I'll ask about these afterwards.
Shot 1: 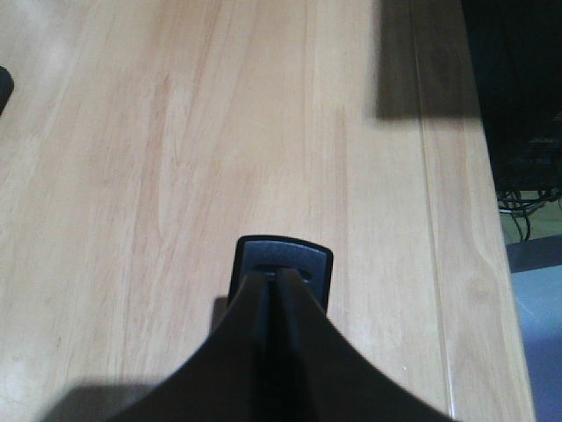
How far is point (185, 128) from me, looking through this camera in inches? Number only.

10.4

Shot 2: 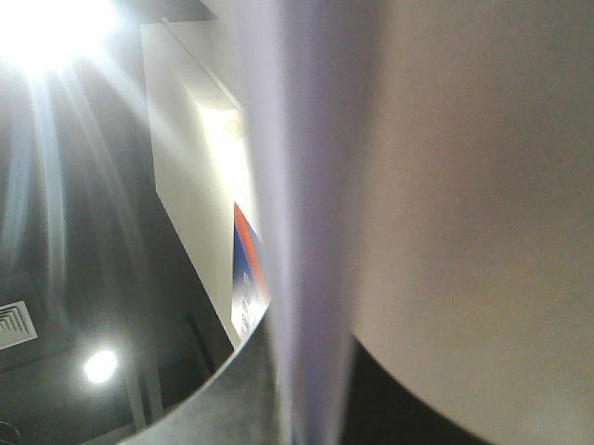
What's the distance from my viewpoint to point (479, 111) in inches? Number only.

9.9

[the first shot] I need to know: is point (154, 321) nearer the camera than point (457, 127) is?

Yes.

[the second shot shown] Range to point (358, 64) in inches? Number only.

9.7

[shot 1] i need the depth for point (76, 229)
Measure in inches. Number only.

9.3

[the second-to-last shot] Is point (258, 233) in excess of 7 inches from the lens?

Yes.

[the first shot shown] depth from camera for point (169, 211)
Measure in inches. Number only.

9.4

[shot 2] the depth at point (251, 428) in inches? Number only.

2.4

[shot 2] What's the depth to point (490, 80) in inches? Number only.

9.5

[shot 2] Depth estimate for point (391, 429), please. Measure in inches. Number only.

2.5

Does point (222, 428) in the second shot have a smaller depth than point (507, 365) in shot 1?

Yes.

